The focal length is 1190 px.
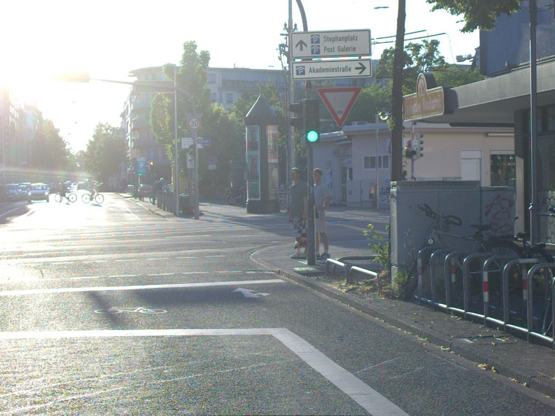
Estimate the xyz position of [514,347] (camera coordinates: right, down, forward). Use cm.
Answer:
(216, 126, 1085)

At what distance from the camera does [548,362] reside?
9955 millimetres

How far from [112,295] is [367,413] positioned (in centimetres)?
883

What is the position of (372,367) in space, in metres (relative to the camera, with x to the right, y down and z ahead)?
(0.82, 1.37, 10.29)

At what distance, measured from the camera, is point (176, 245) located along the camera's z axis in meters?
29.4

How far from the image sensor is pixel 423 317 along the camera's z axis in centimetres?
1331

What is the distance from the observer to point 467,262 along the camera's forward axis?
14694 mm

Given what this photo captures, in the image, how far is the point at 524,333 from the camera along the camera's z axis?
37.4 ft

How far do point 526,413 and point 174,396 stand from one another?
251cm

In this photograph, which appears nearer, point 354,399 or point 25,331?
point 354,399

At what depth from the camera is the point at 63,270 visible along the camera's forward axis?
2161cm

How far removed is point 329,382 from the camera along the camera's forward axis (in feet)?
30.9

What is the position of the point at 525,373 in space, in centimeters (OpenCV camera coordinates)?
(198, 131, 949)

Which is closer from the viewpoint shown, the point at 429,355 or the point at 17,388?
the point at 17,388

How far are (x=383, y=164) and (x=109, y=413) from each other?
50919 mm

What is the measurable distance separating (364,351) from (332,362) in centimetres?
80

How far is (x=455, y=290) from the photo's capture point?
13197 mm

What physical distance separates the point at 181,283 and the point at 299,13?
34.8 metres

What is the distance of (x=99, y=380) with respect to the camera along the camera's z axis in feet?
31.0

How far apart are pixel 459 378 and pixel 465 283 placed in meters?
4.91

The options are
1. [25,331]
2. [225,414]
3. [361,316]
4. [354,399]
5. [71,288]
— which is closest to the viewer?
[225,414]

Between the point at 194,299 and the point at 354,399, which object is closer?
the point at 354,399

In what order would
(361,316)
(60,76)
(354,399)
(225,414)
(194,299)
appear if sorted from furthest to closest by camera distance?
(60,76) > (194,299) > (361,316) > (354,399) > (225,414)
